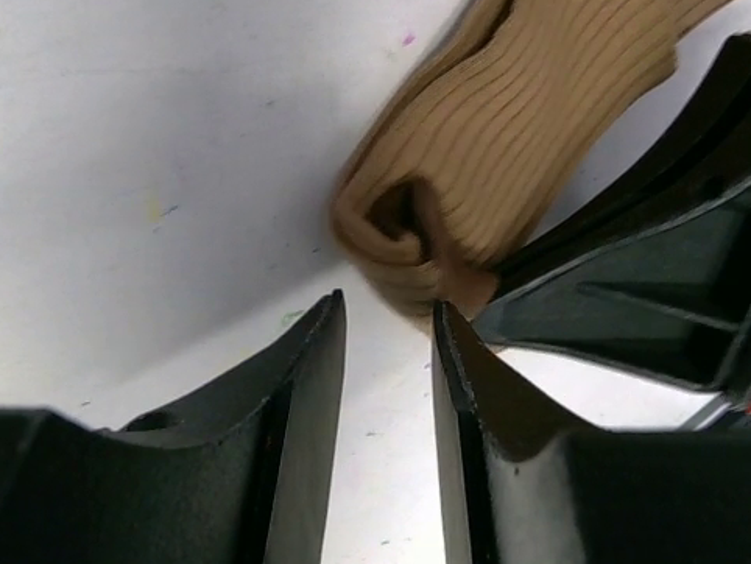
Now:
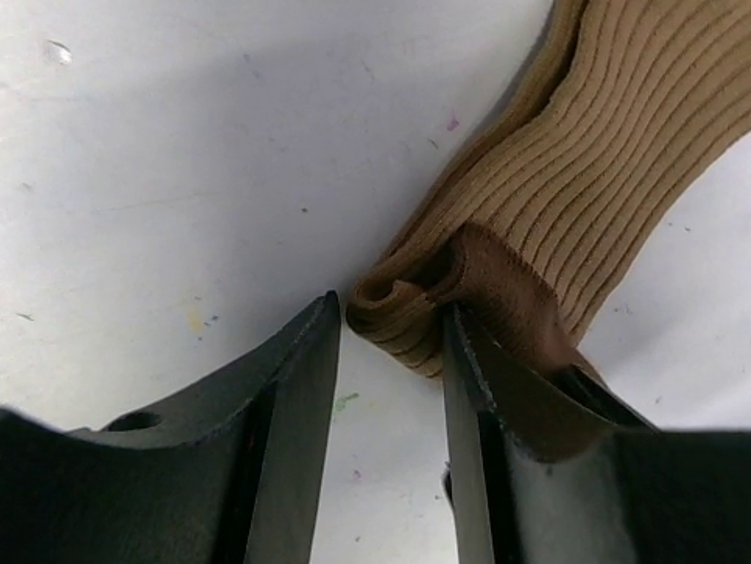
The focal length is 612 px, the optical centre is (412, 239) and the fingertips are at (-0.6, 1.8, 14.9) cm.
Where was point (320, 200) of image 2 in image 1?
[284, 95]
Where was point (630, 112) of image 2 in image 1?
[555, 61]
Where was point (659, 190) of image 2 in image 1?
[575, 141]
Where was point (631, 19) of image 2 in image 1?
out of view
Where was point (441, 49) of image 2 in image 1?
out of view
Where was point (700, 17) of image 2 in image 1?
out of view
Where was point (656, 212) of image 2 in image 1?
[570, 163]
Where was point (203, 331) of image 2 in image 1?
[161, 221]
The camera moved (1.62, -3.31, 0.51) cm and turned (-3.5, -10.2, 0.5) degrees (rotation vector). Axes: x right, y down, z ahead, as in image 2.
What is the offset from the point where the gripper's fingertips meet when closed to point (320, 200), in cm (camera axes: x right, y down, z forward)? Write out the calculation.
In image 1: (284, 95)
Lens distortion: small
Without the rotation = (284, 95) rotated by (3.5, 10.2, -0.5) degrees = (392, 59)
Shift in y = 59 − 200 = -141 px
Pixels from centre = 59 − 239 = -180 px
Depth = (focal length × move down − pixels from centre × move ahead) ÷ shift = (612 × (-3.31) − (-180) × 0.51) ÷ (-141) = (-2025.72 − (-91.8)) ÷ (-141) = -1933.92 ÷ (-141) = 13.7 cm
Right of the camera = (x − centre x) × depth ÷ focal length = (320 − 412) × 13.7 ÷ 612 = -2.1 cm
Down from the camera = (y − centre y) × depth ÷ focal length = (200 − 239) × 13.7 ÷ 612 = -0.9 cm
From the fingertips = (right, down, depth) − fingertips = (-2.1, -0.9, 13.7) − (-0.6, 1.8, 14.9) = (-1.5, -2.7, -1.2) cm
Between the fingers? no
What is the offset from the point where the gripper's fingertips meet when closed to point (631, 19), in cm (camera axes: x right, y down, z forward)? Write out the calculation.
In image 1: out of view, so can't triangulate
Estimated depth ≈ 14.8 cm
Right of the camera = (x − centre x) × depth ÷ focal length = (631 − 412) × 14.8 ÷ 612 = 5.3 cm
Down from the camera = (y − centre y) × depth ÷ focal length = (19 − 239) × 14.8 ÷ 612 = -5.3 cm
From the fingertips = (right, down, depth) − fingertips = (5.3, -5.3, 14.8) − (-0.6, 1.8, 14.9) = (5.9, -7.1, -0.1) cm
Between the fingers? no
